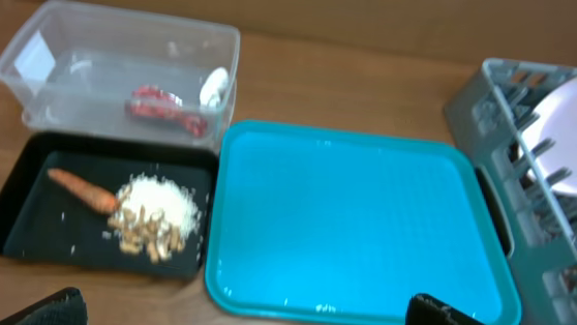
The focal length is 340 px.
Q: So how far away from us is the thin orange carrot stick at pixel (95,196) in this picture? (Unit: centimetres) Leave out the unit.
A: 44.0
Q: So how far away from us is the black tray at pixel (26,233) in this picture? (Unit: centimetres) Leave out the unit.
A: 42.8
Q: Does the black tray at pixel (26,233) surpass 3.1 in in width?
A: Yes
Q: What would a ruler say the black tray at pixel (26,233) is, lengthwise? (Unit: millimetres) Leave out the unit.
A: 263
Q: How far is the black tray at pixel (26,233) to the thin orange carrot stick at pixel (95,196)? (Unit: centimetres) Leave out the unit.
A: 9.8
